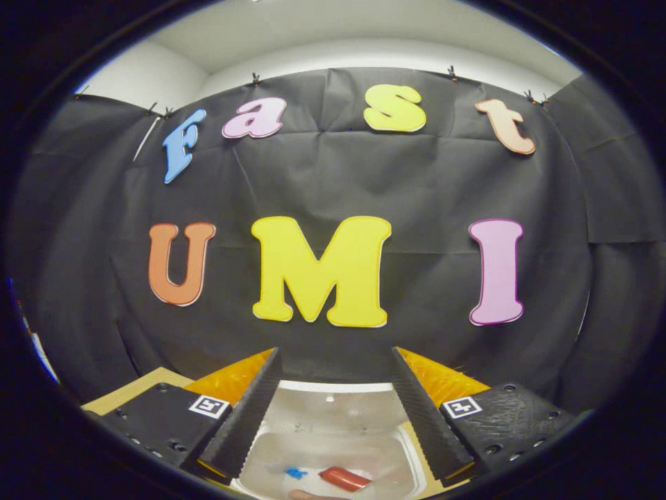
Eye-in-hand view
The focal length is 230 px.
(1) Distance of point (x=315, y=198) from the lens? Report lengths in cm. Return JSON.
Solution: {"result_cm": 55.0}
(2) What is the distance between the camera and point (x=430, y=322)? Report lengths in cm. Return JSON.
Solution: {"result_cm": 46.8}
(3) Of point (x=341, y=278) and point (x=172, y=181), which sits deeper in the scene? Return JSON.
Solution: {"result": "point (x=172, y=181)"}
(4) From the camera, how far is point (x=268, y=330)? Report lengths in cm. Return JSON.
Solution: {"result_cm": 53.0}
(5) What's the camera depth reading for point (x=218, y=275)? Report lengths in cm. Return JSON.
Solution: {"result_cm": 55.5}
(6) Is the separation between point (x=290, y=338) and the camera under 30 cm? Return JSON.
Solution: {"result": false}
